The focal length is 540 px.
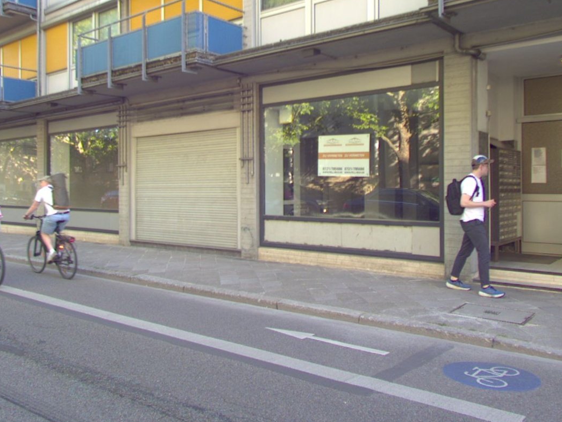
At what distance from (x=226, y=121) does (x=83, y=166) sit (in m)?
11.8

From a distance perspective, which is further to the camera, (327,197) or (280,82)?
(327,197)

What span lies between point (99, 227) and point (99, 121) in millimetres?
2678

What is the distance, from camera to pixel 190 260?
1077 centimetres

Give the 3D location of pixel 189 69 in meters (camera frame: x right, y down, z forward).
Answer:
(-1.68, -2.49, 9.52)

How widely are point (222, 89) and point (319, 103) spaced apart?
2.17 meters

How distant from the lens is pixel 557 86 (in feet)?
31.6

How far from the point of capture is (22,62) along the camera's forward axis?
15.8m

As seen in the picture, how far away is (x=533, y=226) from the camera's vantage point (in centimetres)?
992

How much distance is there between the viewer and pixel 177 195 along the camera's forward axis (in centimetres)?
1188

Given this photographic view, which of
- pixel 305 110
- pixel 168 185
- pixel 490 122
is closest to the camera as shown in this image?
pixel 490 122

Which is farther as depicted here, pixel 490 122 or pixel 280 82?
pixel 280 82

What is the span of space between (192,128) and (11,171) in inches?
401

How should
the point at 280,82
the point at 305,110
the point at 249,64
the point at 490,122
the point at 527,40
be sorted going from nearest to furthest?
the point at 527,40 → the point at 490,122 → the point at 249,64 → the point at 280,82 → the point at 305,110

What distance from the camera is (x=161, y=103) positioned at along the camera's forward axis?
38.9 ft

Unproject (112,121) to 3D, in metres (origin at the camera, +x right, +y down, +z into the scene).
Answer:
(-4.30, -2.19, 13.22)

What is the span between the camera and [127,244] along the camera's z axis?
12810mm

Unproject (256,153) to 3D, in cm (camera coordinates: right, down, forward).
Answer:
(-49, -109, 1035)

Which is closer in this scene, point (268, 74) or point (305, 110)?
point (268, 74)

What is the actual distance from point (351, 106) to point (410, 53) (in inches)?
82.3

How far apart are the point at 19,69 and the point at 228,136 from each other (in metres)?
9.26

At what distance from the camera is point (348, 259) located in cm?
938

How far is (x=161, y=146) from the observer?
39.7 feet
